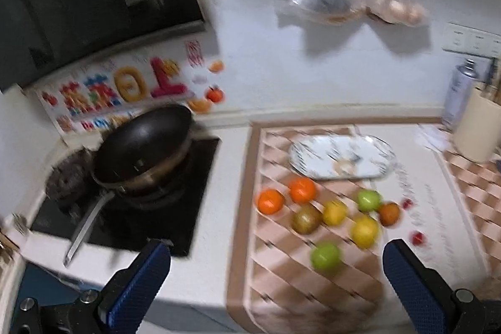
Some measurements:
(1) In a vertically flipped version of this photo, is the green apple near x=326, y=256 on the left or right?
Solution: Right.
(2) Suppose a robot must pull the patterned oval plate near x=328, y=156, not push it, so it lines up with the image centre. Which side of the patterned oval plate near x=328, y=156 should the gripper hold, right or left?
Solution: Left.
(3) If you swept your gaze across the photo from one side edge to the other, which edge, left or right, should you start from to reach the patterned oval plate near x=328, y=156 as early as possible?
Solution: Right.
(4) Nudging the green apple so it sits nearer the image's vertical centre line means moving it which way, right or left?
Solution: Left.
